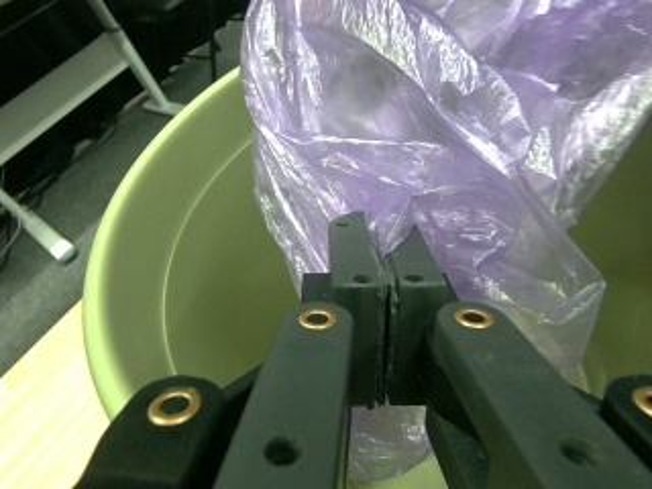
[request] Between the green bin at pixel (x=137, y=306) and pixel (x=133, y=43), what's the distance?
[reply] 208.0 cm
[request] Between pixel (x=379, y=241) and the purple bag at pixel (x=432, y=153), what's the distance?
[reply] 2.8 cm
[request] Between pixel (x=314, y=353) and pixel (x=84, y=155), what's the distance?
[reply] 222.7 cm
[request] Between pixel (x=583, y=137) and pixel (x=161, y=390), what's the distance?
[reply] 10.9 cm
